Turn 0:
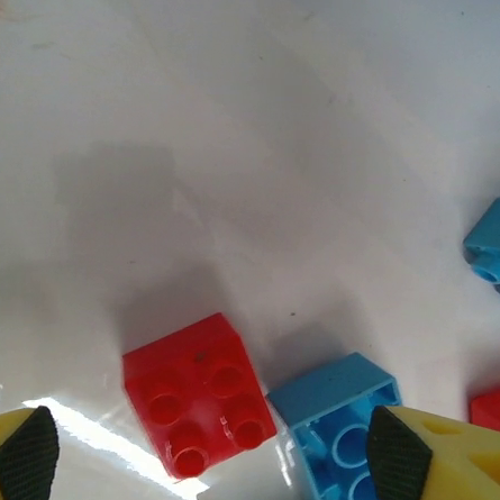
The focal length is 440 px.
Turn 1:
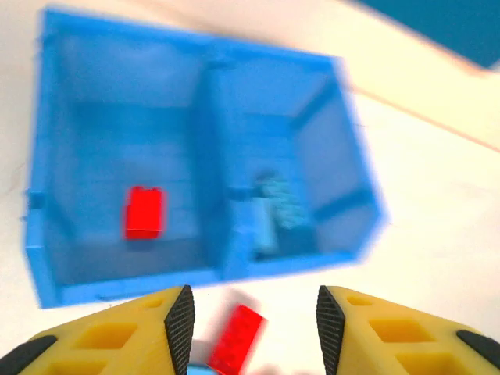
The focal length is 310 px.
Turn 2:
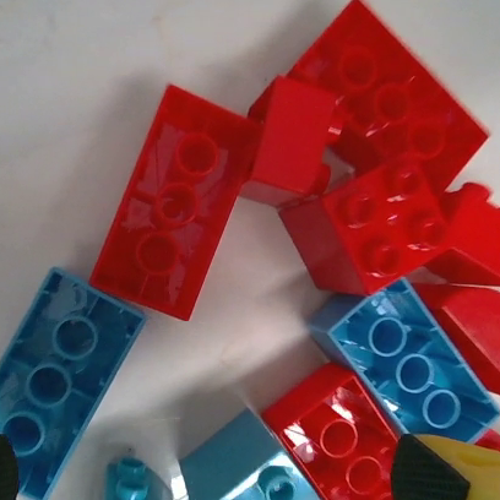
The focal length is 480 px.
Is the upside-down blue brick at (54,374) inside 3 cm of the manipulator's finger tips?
No

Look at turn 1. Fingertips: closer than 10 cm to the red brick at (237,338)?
No

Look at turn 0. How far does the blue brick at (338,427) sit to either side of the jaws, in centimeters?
right by 3.4

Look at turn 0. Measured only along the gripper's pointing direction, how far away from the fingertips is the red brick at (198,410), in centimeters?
1.5

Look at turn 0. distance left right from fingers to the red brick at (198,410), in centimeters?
left by 0.3

